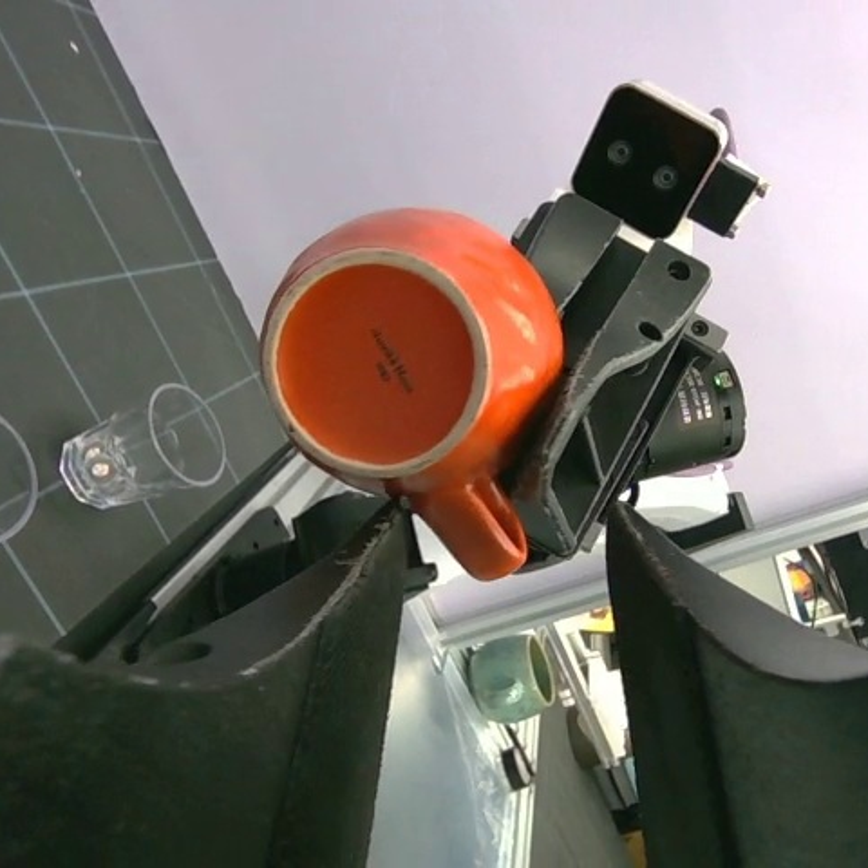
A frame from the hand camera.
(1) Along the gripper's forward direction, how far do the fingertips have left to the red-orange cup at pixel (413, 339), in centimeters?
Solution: About 0.6 cm
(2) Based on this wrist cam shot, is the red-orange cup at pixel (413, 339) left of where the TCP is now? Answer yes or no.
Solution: Yes
